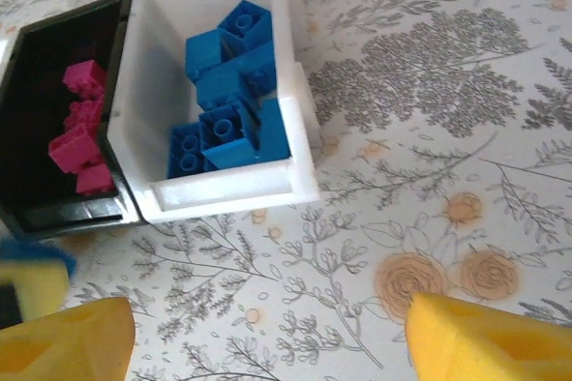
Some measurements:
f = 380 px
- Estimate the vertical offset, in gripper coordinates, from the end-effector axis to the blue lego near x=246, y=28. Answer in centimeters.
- The TCP, moving up or down in the end effector's frame to center on the blue lego near x=246, y=28, needs to go 4.9 cm up.
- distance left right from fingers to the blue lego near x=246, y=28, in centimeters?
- 1.3 cm left.
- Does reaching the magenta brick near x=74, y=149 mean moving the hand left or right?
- Left, I think.
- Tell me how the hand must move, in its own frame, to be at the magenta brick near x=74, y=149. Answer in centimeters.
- You'd move 14.3 cm left, 3.3 cm down and 19.4 cm forward.
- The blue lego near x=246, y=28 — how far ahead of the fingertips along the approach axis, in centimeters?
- 23.2 cm ahead.
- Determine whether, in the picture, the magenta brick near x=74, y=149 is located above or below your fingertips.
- In the picture, the magenta brick near x=74, y=149 is above the fingertips.
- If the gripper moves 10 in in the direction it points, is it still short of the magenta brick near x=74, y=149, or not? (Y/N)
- N.
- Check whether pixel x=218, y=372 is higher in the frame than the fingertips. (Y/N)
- N.
